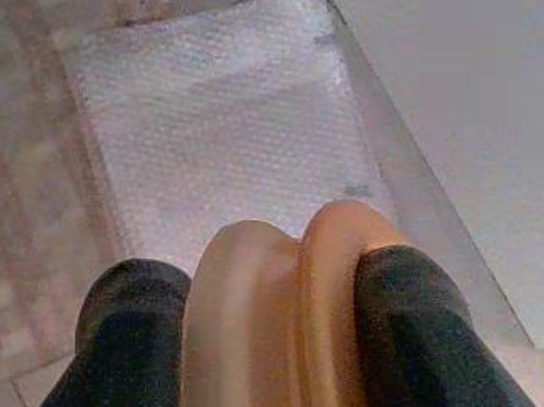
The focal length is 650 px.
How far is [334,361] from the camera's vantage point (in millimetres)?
73

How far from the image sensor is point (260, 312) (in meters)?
0.08

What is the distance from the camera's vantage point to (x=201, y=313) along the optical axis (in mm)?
80

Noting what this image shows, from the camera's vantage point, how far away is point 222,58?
70.2 centimetres

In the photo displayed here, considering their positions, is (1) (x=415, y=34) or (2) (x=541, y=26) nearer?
(2) (x=541, y=26)

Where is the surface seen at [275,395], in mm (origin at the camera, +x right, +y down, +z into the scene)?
(0, 22, 71)

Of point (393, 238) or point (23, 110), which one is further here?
point (23, 110)

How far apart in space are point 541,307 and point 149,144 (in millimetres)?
430

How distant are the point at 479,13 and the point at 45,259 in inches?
18.28

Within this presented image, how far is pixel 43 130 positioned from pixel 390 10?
1.217 ft

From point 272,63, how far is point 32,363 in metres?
0.41

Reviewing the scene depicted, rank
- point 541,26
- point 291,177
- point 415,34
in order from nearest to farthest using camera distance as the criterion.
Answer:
point 541,26, point 415,34, point 291,177

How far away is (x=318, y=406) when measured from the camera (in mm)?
69

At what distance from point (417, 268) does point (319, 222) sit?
21mm

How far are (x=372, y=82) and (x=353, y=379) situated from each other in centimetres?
66.5

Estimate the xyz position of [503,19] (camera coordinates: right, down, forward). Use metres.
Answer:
(0.163, -0.129, 0.481)

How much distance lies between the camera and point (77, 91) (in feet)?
2.25

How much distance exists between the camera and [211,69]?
2.294ft

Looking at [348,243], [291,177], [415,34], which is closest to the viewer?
[348,243]

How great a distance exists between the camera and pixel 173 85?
69.3 cm

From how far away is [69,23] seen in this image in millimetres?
699

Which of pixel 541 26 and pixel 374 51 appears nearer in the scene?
pixel 541 26

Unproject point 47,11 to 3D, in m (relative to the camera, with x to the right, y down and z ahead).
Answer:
(-0.244, -0.208, 0.699)
